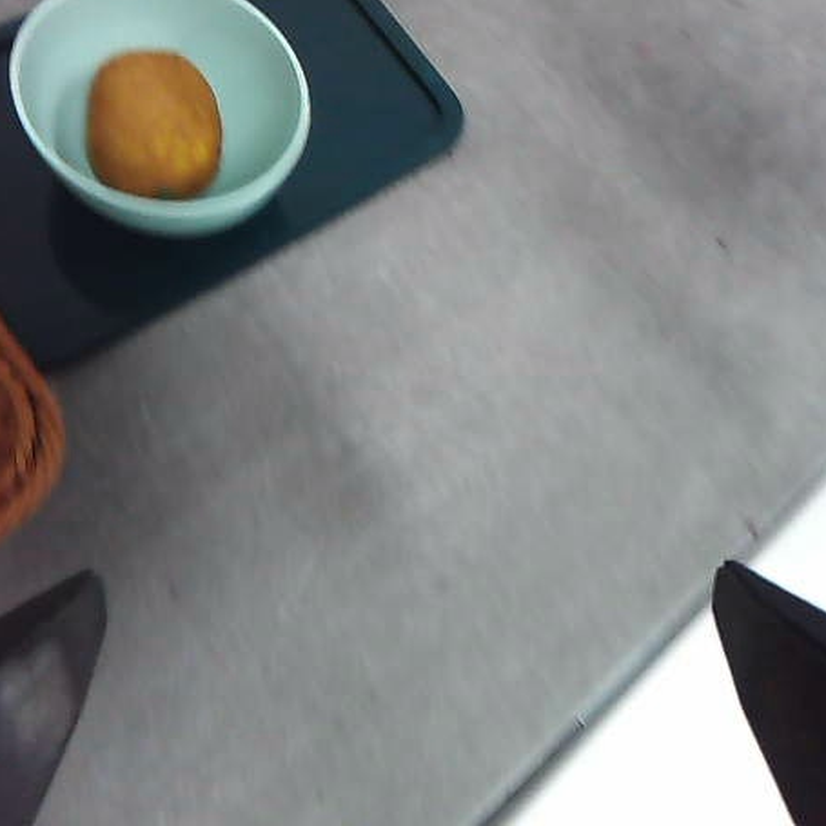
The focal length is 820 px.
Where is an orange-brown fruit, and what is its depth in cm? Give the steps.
Pixel: (157, 120)
Edges: (88, 125), (222, 125)
Size in pixels = 222 - 88 = 134 px
True size ≈ 5.7 cm
Depth = focal length · true size / size in pixels = 820 · 5.7 / 134 = 34.9 cm
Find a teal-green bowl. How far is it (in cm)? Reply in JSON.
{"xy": [251, 68], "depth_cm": 39.2}
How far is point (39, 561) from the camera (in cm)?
32.9
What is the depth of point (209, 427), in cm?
36.4
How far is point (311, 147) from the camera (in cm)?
42.6
